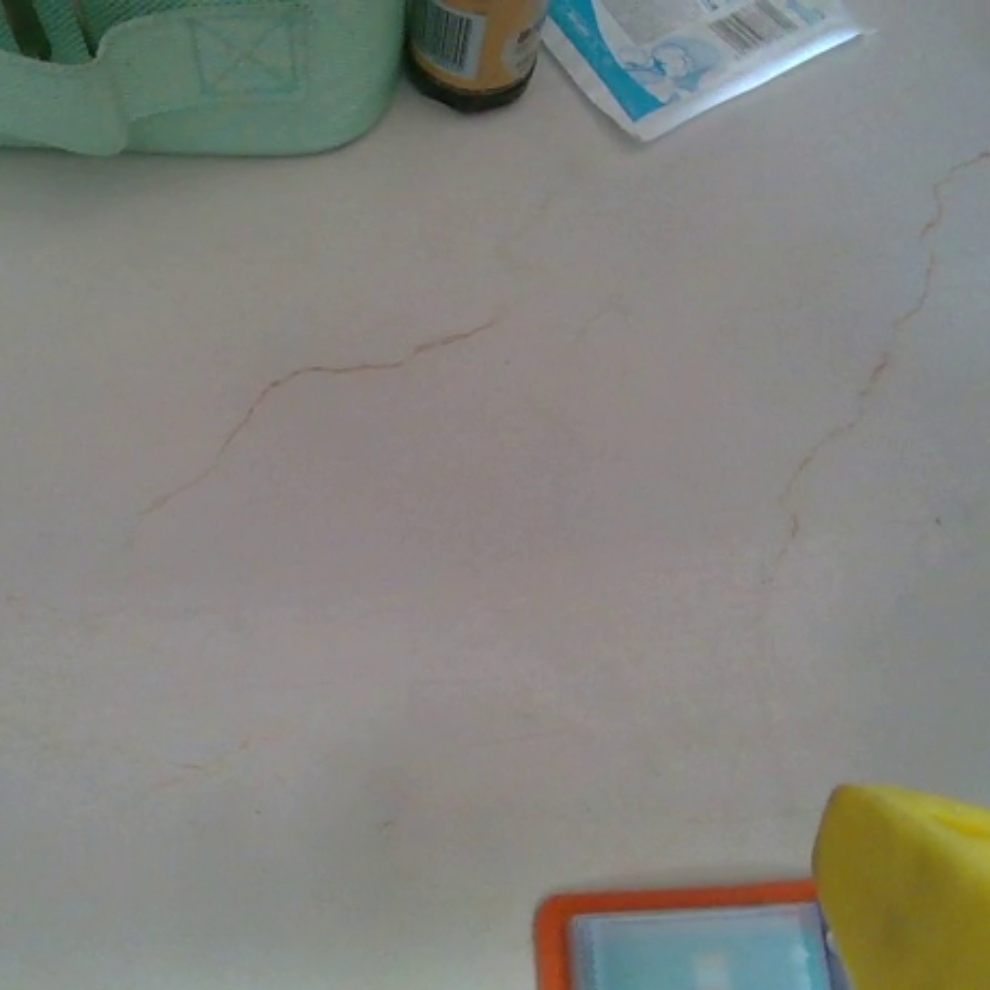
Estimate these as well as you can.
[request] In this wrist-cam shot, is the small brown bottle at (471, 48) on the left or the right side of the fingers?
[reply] right
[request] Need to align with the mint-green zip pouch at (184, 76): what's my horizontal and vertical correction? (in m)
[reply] left by 0.056 metres, up by 0.081 metres
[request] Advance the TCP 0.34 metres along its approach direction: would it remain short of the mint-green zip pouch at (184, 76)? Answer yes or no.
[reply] no
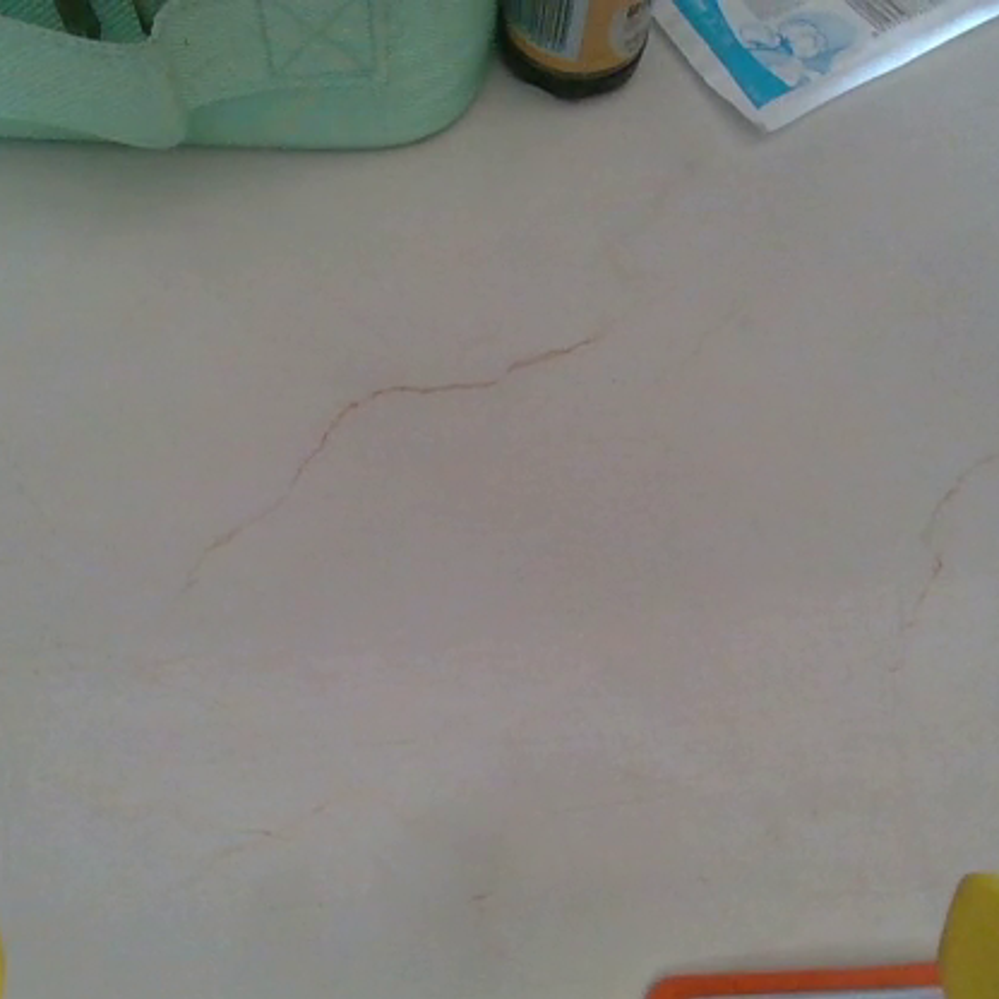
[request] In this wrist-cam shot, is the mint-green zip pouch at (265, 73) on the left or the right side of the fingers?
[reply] left
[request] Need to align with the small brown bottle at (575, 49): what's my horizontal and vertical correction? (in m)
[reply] right by 0.031 metres, up by 0.091 metres
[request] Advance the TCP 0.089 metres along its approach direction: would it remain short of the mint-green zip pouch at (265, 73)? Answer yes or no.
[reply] yes
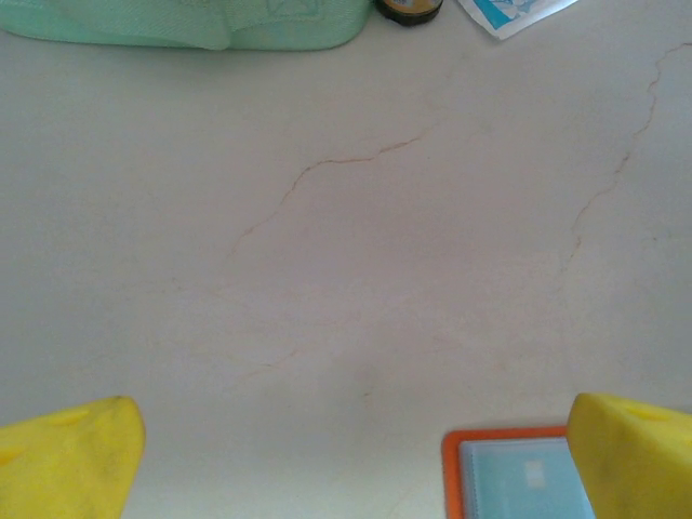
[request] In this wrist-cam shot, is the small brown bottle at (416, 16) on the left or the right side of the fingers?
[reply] right
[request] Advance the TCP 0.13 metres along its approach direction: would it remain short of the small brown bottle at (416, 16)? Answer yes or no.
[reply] yes
